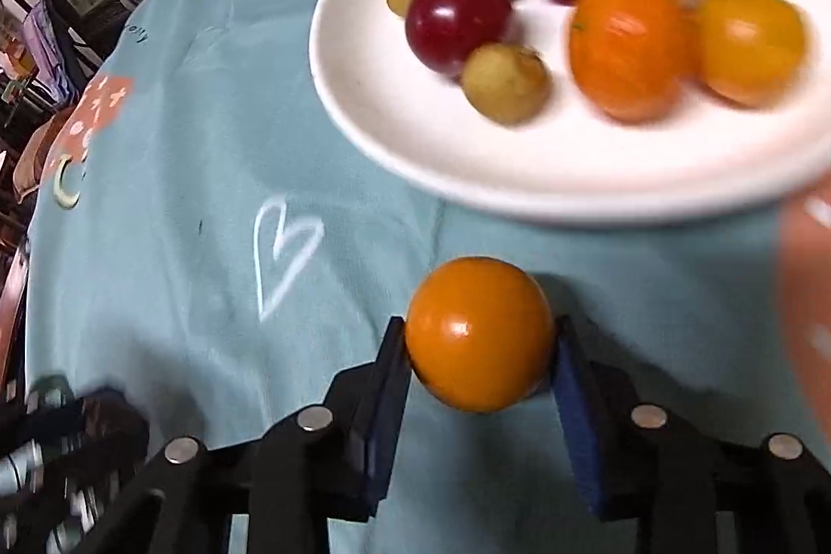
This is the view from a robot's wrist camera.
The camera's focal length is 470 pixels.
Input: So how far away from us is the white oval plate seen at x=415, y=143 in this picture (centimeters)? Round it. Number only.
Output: 15
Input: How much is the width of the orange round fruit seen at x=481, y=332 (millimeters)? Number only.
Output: 36
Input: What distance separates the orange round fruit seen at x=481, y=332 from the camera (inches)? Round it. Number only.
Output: 4
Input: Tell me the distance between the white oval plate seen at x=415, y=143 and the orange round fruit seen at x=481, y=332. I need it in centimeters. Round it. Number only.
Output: 8
